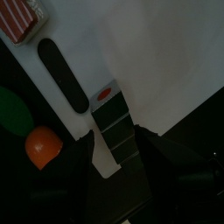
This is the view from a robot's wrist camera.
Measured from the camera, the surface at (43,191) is 6.9 cm away.
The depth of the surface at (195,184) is 7.2 cm.
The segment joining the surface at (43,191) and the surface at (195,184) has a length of 7.9 cm.
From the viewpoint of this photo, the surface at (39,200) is 6.9 cm away.
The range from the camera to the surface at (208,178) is 7.2 cm.
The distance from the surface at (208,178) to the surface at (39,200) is 8.9 cm.
